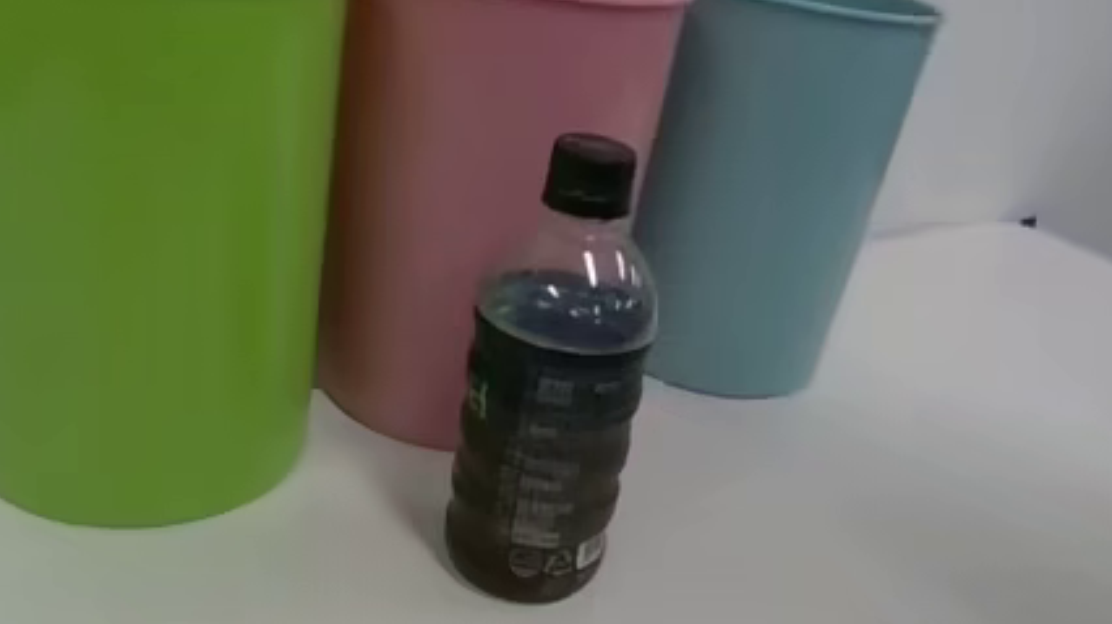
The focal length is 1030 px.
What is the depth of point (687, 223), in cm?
56.0
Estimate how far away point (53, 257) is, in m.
0.360
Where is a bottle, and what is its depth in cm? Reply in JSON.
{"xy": [549, 405], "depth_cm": 37.1}
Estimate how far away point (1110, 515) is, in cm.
54.8
